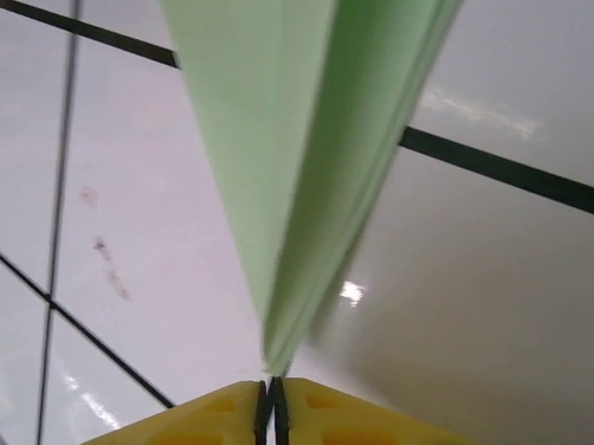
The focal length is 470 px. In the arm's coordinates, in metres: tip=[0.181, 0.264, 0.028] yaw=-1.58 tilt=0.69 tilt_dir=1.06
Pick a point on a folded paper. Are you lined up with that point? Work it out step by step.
Folded paper: at (285, 120)
Where the gripper would land, going straight down: (323, 365)
Error right in the picture ≈ -0.008 m
Error up in the picture ≈ 0.057 m
Picture right, in the arm's axes = (cos(yaw), sin(yaw)) = (cos(-1.58), sin(-1.58)) = (-0.009, -1.000)
Picture up, in the arm's axes = (-sin(yaw), cos(yaw)) = (1.000, -0.009)
Move = error right · picture right + error up · picture up = -0.008 · (-0.009, -1.000) + 0.057 · (1.000, -0.009) = (0.057, 0.007) m
Target = tip + move = (0.181, 0.264) + (0.057, 0.007) = (0.238, 0.271) m
Length of the move = √(0.057² + 0.007²) = 0.057 m
Lined up (within 0.02 m)? 0.057 ≥ 0.02, so no
